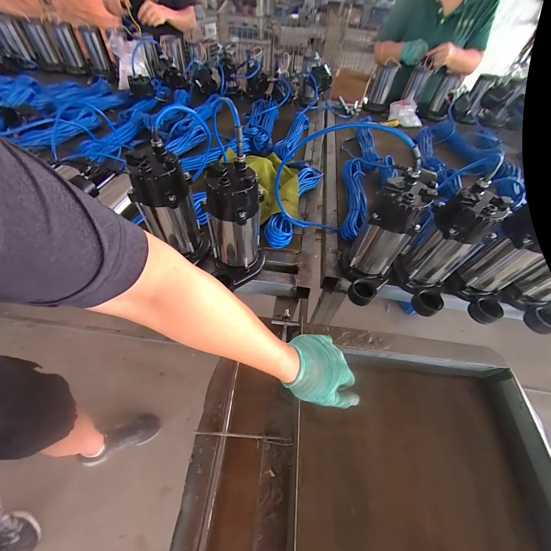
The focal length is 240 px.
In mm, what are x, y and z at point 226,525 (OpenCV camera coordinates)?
(-85, 440, 425)

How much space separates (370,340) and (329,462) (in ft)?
0.86

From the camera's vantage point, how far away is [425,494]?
0.43 m

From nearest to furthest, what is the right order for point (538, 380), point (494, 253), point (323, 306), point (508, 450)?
point (508, 450)
point (494, 253)
point (323, 306)
point (538, 380)

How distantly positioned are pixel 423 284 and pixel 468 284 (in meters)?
0.10

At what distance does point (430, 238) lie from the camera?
50.5cm

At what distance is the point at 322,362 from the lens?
0.38m

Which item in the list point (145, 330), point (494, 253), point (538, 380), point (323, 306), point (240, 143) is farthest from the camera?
point (538, 380)

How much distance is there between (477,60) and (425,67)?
0.34 meters

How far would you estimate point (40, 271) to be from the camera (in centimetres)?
16.6

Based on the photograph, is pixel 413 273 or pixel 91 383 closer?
pixel 413 273

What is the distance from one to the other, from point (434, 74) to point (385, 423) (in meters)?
1.60

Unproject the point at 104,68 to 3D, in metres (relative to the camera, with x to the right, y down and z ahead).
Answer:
(-0.919, -1.112, 1.296)

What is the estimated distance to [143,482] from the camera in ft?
3.14

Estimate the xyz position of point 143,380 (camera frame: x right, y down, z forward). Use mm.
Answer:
(-643, 514, 1179)

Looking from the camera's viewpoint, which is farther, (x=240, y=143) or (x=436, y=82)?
(x=436, y=82)

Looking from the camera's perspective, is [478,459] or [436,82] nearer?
[478,459]

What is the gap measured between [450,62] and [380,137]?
2.133 feet

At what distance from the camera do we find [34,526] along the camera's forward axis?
79.8 cm

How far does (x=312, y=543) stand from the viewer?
1.319ft

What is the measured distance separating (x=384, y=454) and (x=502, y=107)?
1625mm

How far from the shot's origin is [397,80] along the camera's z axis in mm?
1158

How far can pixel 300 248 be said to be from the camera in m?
0.64
